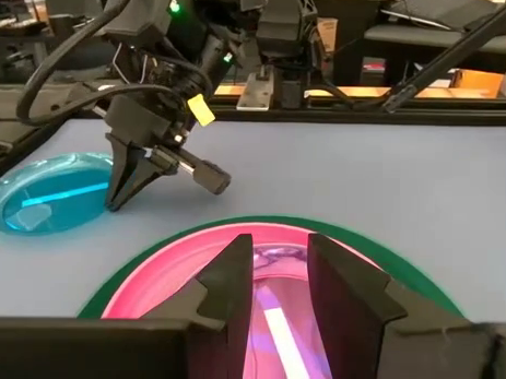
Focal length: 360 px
Aligning the TCP with the blue plate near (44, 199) requires a shift to the left.
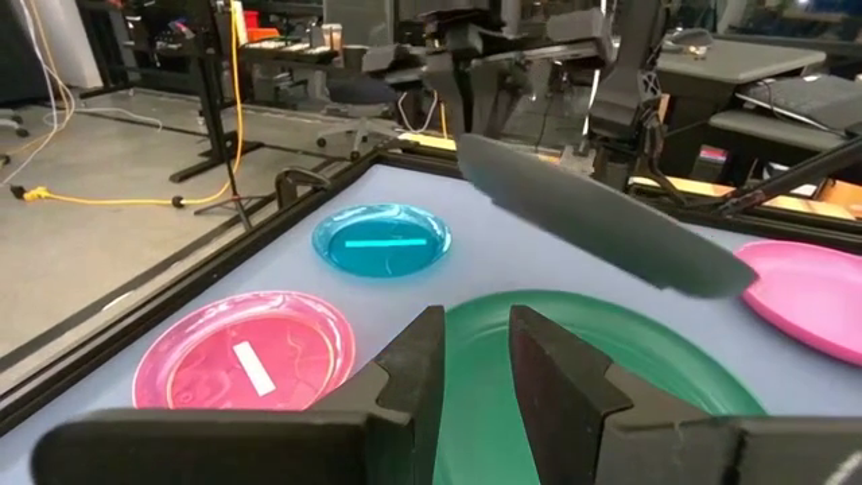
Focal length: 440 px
Aligning the TCP with the large green plate near (482, 450) requires a shift to the right.
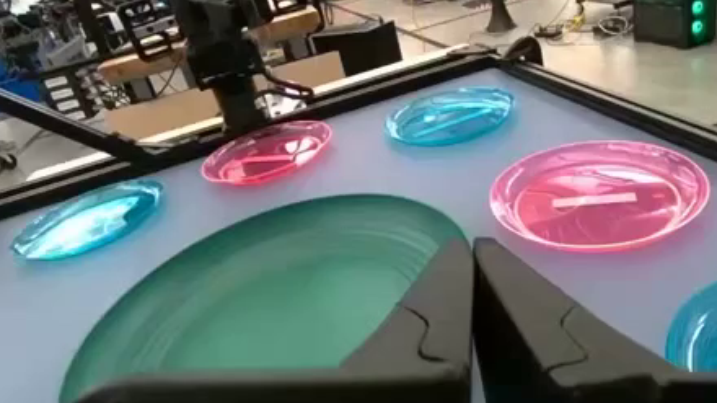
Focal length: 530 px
Aligning the TCP with the small translucent pink plate near (592, 196) requires a shift to the right.
